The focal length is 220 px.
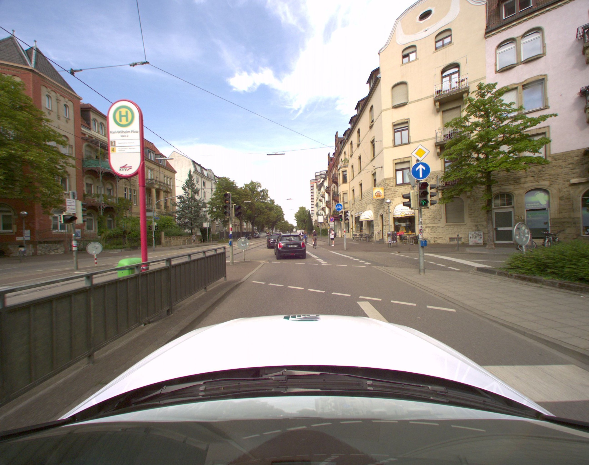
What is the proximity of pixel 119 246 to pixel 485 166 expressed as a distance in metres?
30.8

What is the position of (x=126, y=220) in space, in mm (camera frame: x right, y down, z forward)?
(-21718, -1316, 27789)

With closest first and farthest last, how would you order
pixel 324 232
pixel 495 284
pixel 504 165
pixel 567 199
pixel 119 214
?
pixel 495 284
pixel 504 165
pixel 567 199
pixel 119 214
pixel 324 232

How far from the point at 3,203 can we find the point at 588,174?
4315 cm

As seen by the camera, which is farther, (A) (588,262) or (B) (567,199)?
(B) (567,199)

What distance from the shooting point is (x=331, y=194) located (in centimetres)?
5326

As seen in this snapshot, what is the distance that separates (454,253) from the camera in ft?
42.0

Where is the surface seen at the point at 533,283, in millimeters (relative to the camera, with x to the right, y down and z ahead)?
(5751, 1266, 5389)

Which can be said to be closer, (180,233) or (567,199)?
(567,199)

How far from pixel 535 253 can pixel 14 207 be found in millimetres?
34182

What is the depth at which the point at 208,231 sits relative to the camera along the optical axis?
42.4 metres

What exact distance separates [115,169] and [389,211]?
17.0 meters

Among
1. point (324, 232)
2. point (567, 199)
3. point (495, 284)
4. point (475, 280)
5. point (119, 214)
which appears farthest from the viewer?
point (324, 232)

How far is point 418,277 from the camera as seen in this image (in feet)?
23.0

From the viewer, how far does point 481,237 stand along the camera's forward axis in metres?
16.0

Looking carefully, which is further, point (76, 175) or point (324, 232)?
point (324, 232)

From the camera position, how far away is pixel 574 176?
43.9ft

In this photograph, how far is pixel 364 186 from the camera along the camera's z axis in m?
26.3

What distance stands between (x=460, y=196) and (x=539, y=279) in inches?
554

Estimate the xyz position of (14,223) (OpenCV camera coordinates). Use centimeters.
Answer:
(-2507, -67, 1945)

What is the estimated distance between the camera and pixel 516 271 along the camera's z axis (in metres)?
6.11

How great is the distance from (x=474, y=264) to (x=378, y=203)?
44.4 feet

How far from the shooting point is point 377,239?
22.2 metres
